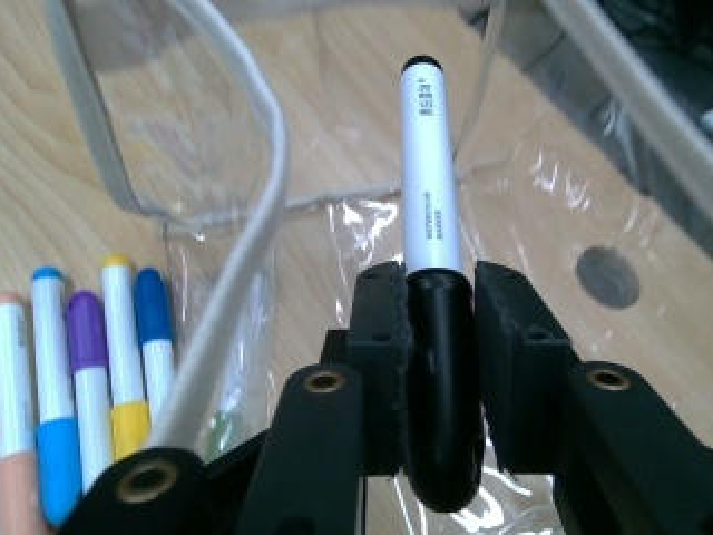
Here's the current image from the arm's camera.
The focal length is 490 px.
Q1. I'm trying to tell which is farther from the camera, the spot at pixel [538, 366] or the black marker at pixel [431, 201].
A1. the black marker at pixel [431, 201]

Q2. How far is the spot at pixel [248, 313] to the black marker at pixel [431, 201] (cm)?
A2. around 18.9 cm

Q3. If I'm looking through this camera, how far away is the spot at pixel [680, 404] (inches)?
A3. around 11.5 in

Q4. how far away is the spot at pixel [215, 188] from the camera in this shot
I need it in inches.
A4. around 13.1 in

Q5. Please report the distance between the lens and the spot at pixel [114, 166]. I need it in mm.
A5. around 211 mm

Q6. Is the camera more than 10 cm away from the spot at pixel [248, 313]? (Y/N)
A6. Y

